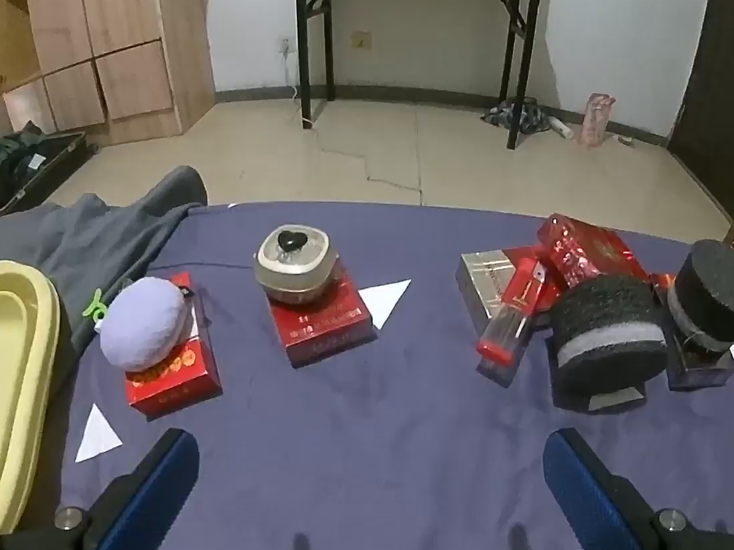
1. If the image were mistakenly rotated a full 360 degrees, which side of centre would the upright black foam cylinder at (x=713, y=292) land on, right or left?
right
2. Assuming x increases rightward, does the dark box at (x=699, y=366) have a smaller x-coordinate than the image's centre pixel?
no
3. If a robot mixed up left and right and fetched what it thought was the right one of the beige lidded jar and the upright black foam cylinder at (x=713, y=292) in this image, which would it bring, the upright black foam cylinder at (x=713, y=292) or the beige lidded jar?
the beige lidded jar
